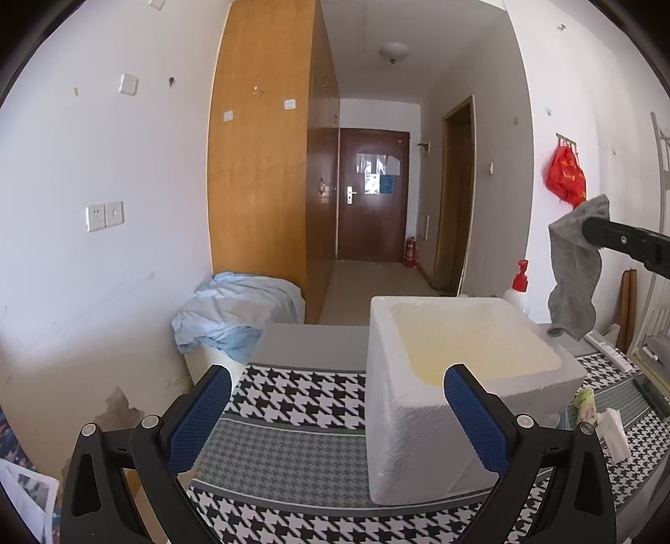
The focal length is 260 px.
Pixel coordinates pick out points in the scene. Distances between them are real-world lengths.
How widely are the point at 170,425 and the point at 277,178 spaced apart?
1.346 meters

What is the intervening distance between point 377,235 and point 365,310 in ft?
5.810

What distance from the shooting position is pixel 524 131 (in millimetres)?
977

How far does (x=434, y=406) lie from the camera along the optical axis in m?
0.129

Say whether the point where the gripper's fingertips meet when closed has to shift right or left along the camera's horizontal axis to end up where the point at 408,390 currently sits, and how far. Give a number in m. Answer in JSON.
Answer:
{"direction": "right", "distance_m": 0.044}

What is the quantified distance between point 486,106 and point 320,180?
1.443 m

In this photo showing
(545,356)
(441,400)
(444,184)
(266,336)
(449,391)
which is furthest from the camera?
(444,184)

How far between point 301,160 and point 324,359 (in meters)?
1.097

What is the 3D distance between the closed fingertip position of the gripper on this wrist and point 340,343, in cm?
36.3

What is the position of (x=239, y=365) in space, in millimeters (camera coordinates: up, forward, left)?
(-317, 1025, 419)

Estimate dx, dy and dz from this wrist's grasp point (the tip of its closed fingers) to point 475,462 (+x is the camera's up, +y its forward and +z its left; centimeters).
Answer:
(-10.4, 2.3, -11.3)

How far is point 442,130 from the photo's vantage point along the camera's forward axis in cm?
225.7

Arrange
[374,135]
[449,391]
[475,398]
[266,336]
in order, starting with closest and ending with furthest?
[475,398] → [449,391] → [266,336] → [374,135]

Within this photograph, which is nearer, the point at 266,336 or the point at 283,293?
the point at 266,336

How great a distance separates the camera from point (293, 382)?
1.229 feet

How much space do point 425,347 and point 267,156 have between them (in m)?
1.270

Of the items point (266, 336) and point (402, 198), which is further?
point (402, 198)

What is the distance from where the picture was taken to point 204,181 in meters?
1.205

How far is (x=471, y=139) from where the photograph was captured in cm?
180.5

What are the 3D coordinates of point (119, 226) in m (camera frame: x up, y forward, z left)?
(0.235, 0.663, 0.785)

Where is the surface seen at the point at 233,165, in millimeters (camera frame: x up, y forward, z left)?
(684, 1199, 560)

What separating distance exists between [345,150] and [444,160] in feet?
5.079

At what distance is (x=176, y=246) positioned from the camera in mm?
1046

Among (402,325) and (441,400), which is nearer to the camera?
(441,400)

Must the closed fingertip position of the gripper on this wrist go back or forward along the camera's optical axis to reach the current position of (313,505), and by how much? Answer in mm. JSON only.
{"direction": "forward", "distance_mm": 59}

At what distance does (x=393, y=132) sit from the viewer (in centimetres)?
315.2

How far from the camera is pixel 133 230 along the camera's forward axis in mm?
742
